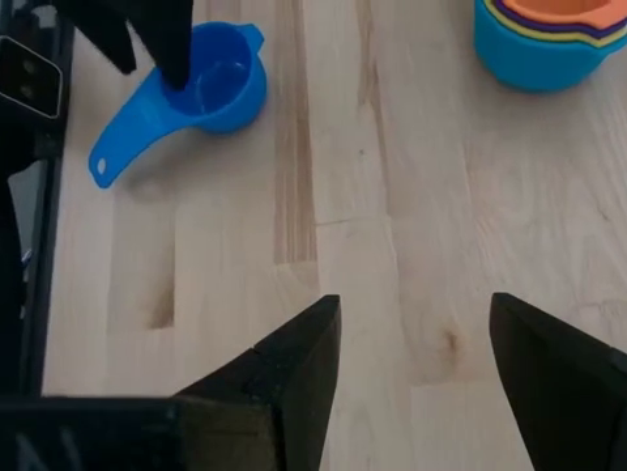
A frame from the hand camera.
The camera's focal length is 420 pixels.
Question: If you want to line up with the blue cup at (221, 93), is it a left or a right move? Format: JSON
Answer: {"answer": "left"}

Question: Give me the in-plane correction for aiming the gripper at the blue bowl at (537, 66). Give it in centimetres. Format: JSON Count right and up as positive.
Answer: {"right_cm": 7.5, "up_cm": 6.3}

Question: What is the remaining forward travel for the fingers to reach the blue cup at (221, 93)? Give it in centimetres. Format: JSON
Answer: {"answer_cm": 20.5}

Question: camera view, up or down, to get the fingers pointed at the blue cup at (221, 93)
Format: JSON
Answer: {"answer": "up"}

Question: Is the blue bowl at (537, 66) still farther away than 5.7 cm along the line the tool tip is pointing? Format: JSON
Answer: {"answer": true}

